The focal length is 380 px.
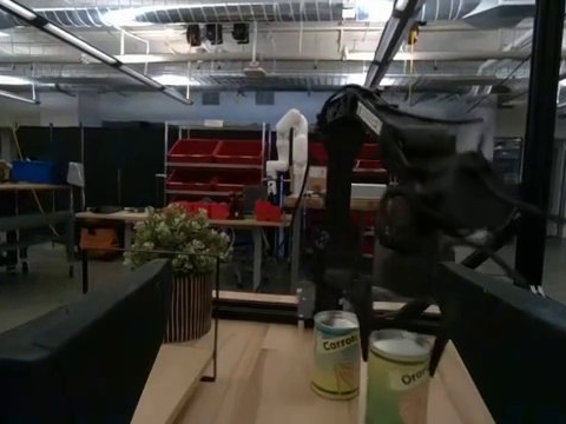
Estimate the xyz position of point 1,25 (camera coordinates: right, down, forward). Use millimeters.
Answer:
(-2955, -1963, 3945)

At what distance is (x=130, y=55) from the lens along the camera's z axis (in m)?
4.58

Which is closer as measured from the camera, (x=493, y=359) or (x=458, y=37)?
(x=493, y=359)

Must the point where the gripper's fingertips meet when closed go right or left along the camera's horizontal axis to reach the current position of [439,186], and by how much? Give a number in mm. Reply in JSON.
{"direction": "right", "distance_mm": 138}

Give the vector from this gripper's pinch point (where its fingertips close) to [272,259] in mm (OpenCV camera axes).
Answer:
(-110, 445, 3608)

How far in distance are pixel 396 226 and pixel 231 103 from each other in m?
5.42

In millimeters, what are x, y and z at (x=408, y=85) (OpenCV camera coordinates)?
(1780, -1802, 5444)

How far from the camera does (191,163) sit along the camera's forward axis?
4.07m

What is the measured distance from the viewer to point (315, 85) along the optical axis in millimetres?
5360

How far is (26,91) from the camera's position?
5395mm

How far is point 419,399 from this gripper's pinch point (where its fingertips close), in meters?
0.36

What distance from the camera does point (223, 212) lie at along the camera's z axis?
125.75 inches

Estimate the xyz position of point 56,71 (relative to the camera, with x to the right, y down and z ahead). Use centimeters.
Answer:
(-306.6, -190.1, 508.2)

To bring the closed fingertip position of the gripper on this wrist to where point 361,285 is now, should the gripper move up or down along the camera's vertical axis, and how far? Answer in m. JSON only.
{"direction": "down", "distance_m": 0.066}

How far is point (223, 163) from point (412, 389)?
3.74m

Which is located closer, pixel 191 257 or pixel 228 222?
pixel 191 257

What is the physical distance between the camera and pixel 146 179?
4.58 metres

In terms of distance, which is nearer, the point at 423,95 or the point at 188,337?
the point at 188,337

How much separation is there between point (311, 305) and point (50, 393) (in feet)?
2.46

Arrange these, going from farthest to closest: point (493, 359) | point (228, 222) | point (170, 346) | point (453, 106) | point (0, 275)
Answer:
point (453, 106) → point (0, 275) → point (228, 222) → point (170, 346) → point (493, 359)

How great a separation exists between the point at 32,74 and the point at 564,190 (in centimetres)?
752.7

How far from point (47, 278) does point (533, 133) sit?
4.50m

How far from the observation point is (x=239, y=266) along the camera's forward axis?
3.60 metres

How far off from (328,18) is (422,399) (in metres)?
3.91

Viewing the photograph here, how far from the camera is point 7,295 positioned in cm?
346.1

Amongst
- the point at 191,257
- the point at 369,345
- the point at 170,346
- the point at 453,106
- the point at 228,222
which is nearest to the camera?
the point at 369,345

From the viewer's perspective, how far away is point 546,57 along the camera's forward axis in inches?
26.72
